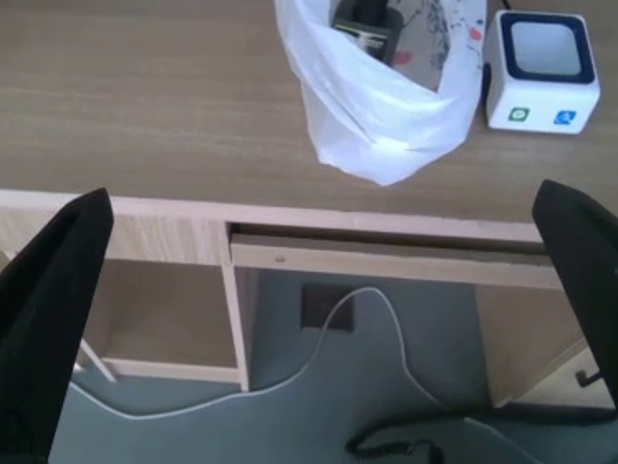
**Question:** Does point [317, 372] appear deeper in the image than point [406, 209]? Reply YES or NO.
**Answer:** YES

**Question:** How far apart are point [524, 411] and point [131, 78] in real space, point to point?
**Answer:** About 0.918 m

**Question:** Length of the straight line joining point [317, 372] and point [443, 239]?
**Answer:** About 0.583 m

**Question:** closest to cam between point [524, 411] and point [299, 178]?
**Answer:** Point [299, 178]

